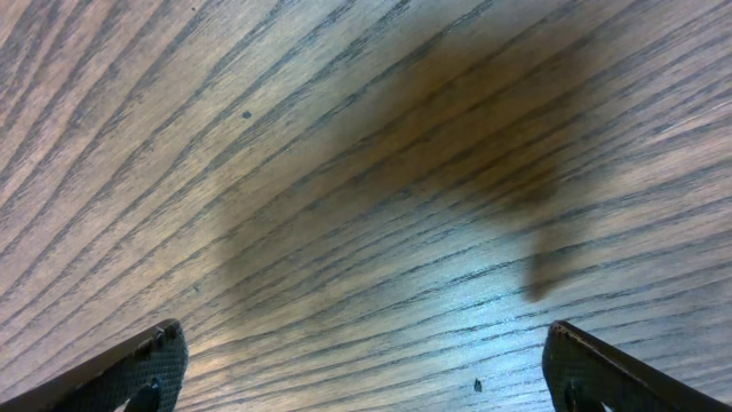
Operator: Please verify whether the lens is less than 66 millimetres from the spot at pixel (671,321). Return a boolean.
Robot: false
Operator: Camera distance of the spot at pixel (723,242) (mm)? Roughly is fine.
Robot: ~92 millimetres
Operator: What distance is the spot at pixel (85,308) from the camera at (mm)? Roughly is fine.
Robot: ~145 millimetres
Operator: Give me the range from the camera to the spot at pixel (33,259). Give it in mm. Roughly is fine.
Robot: ~140 millimetres
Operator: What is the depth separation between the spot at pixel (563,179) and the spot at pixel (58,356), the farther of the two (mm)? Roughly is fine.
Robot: ~66 millimetres
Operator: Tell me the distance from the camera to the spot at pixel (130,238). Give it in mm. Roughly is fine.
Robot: ~127 millimetres
